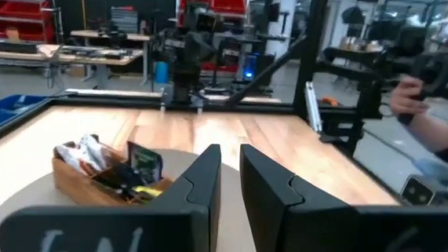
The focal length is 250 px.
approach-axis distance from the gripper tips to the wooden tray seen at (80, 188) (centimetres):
18.2
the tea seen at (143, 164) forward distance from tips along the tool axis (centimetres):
20.7
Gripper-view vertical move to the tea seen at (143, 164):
down
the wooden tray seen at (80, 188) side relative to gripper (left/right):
left
